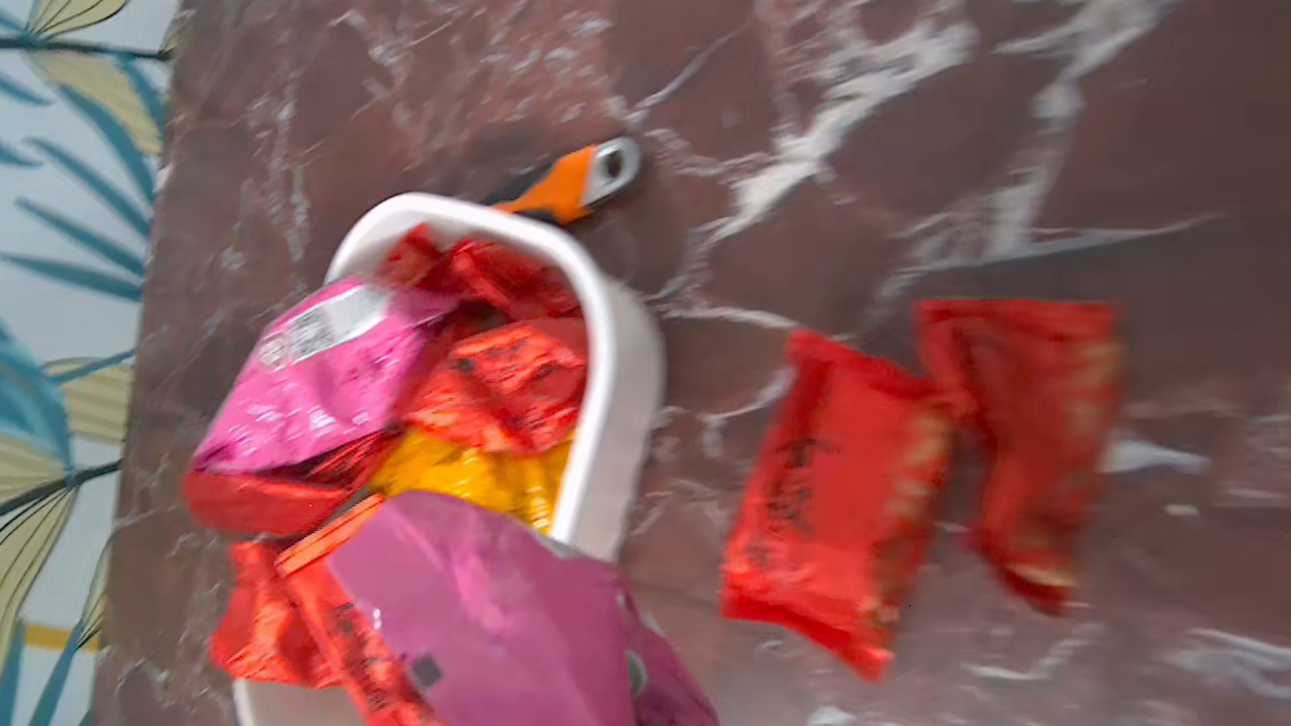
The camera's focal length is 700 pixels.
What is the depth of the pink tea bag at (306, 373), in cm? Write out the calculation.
Physical span: about 6.4 cm
Edge pixels: (256, 344), (392, 423)
Apparent span = sqrt((392 - 256)^2 + (423 - 344)^2) = 157 px
Distance from the camera = focal length * physical span / apparent span = 700 * 6.4 / 157 = 28.5 cm
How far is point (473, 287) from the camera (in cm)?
29.7
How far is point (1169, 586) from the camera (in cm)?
19.1
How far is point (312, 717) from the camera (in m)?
0.325
